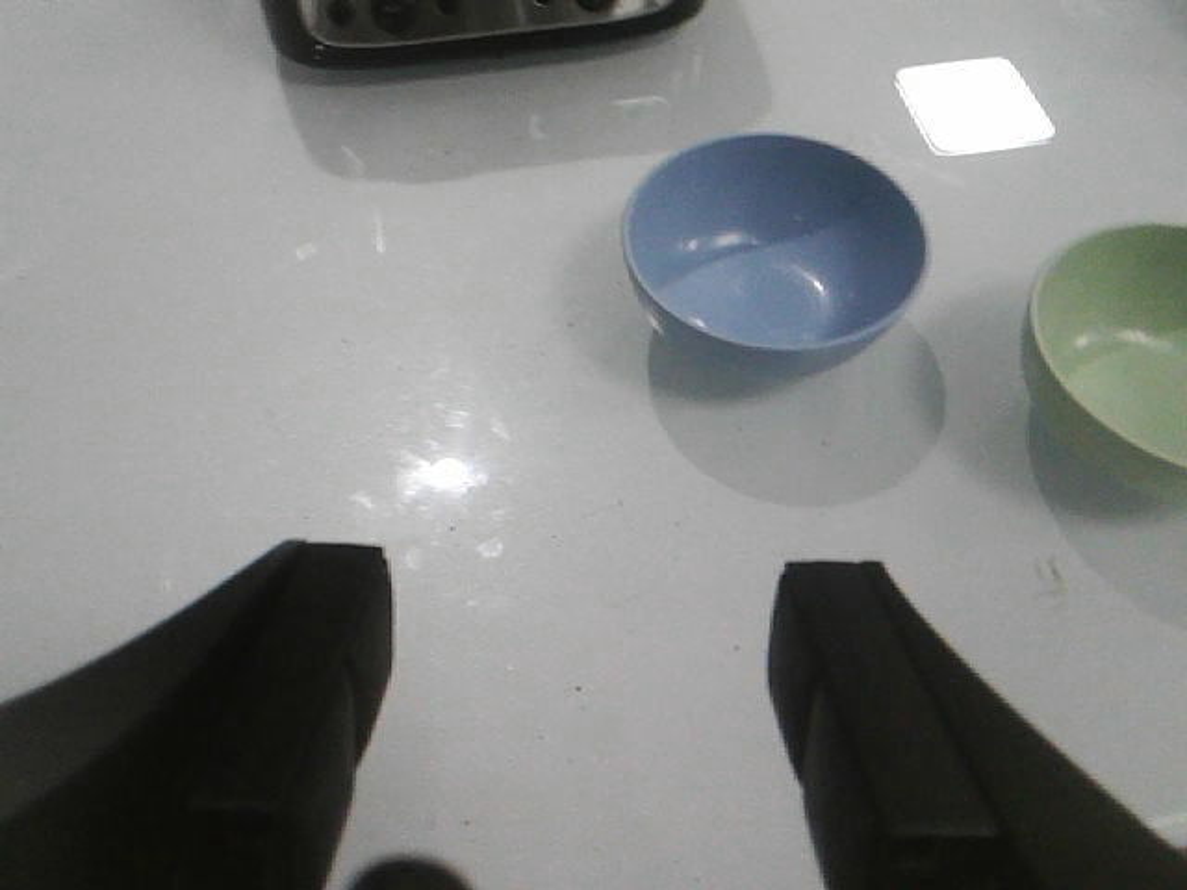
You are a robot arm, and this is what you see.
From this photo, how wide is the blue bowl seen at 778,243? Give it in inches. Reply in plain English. Around 5.2 inches across.
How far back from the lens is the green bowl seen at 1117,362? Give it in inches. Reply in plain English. The green bowl seen at 1117,362 sits about 16.6 inches away.
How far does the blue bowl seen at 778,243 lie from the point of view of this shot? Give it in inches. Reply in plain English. 18.1 inches or so.
